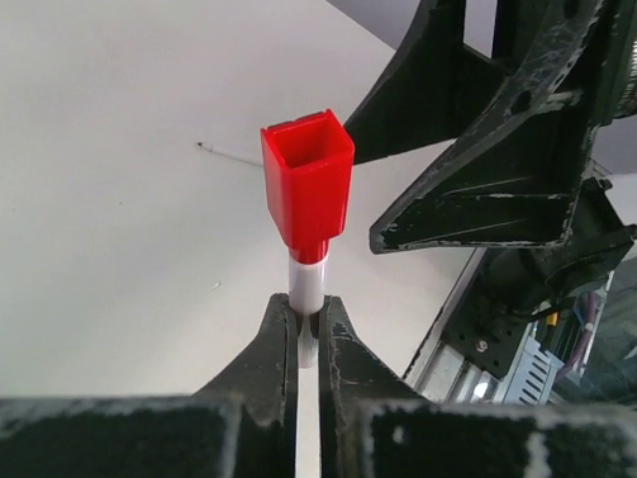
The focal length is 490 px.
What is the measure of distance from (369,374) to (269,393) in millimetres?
19

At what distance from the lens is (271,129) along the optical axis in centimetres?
8.3

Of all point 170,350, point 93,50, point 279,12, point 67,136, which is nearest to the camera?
point 170,350

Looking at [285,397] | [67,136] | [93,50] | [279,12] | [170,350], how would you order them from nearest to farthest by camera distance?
1. [285,397]
2. [170,350]
3. [67,136]
4. [93,50]
5. [279,12]

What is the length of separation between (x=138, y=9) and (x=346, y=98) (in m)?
0.263

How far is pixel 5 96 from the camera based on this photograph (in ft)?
1.488

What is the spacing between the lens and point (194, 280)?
0.420 m

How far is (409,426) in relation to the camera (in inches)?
1.31

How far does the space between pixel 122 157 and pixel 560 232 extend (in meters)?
0.390

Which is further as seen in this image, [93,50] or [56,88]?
[93,50]

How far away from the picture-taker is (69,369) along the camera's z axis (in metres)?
0.353

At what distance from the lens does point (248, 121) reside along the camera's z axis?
535 mm

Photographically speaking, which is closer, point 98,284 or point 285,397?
point 285,397

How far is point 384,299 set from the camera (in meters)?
0.472

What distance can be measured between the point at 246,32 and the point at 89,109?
0.229 meters

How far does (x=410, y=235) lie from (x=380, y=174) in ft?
1.188

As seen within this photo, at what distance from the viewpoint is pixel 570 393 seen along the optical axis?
48.4 cm

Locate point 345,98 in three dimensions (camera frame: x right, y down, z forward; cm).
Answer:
(3.2, -17.1, 60.4)

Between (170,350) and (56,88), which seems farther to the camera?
(56,88)

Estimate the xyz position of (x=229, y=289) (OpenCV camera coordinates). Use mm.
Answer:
(-77, 44, 427)

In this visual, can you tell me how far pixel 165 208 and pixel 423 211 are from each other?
1.018 feet

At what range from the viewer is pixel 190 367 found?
382mm

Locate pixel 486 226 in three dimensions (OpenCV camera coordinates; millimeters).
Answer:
(70, -5, 205)
